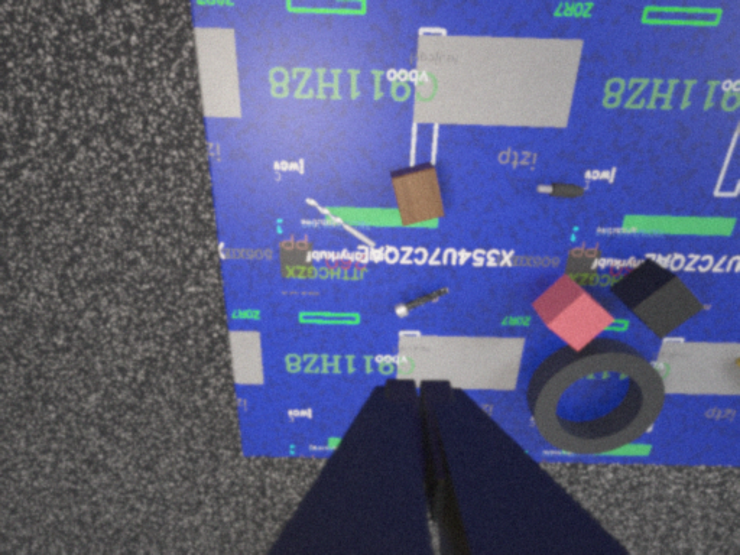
Query: Could you figure out which of the block at pixel (x=416, y=192) and the bolt at pixel (x=419, y=301) is farther away?
Result: bolt
Query: How far from the camera would you say the plug at pixel (x=561, y=190) is? I need it in cm. Just the number.
Result: 33.7
Query: So is the spot at (x=0, y=223) further from the camera than 140 cm, would you say? (yes/no)
Result: no
Query: Quick one: the cube at pixel (x=571, y=312) or the spot at (x=211, y=445), which is farther out from the camera?
Result: spot at (x=211, y=445)
Query: what depth is the spot at (x=383, y=253) at
I need it in cm. Just the number.
Result: 36.9
Query: Please report the distance between the lens and the spot at (x=656, y=311). I need it in cm. Just the number.
Result: 34.6
